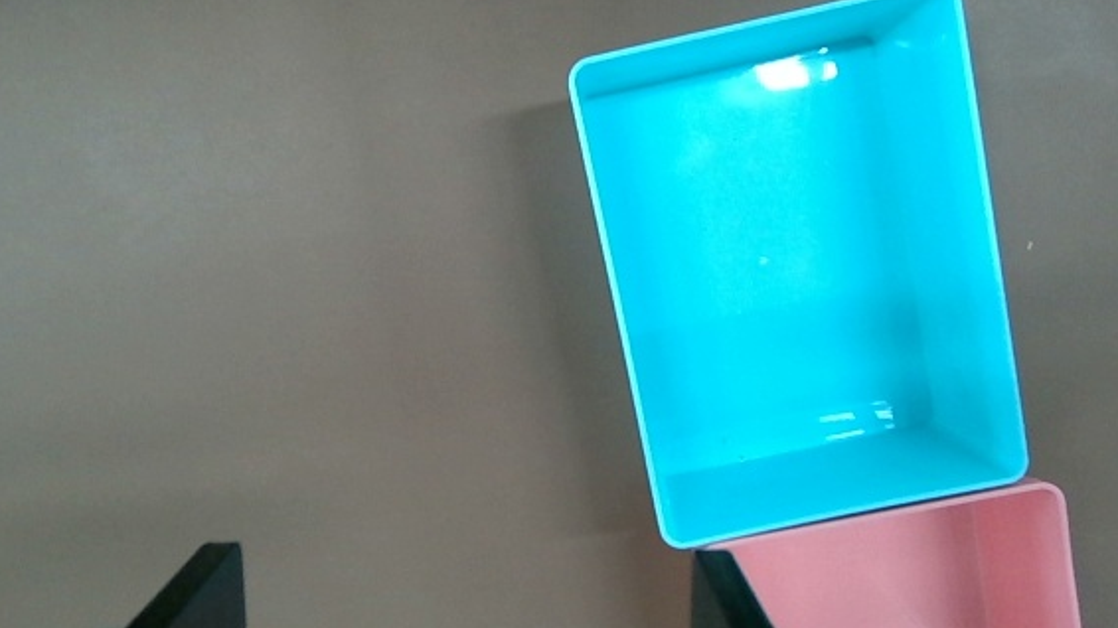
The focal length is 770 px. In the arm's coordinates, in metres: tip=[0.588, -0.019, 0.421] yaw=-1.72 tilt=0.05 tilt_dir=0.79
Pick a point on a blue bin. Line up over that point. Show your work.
Blue bin: at (996, 287)
Where the gripper would land: (528, 318)
Offset right in the image: about 0.295 m
Offset up in the image: about 0.028 m
Image right, in the arm's axes = (cos(yaw), sin(yaw)) = (cos(-1.72), sin(-1.72)) = (-0.149, -0.989)
Image up, in the arm's axes = (-sin(yaw), cos(yaw)) = (0.989, -0.149)
Move = offset right * image right + offset up * image up = 0.295 * (-0.149, -0.989) + 0.028 * (0.989, -0.149) = (-0.016, -0.296) m
Goal = tip + move = (0.588, -0.019) + (-0.016, -0.296) = (0.572, -0.315) m
Distance to move = sqrt((-0.016)^2 + (-0.296)^2) = 0.296 m
Already lined up (within 0.02 m)? 0.296 >= 0.02, so no
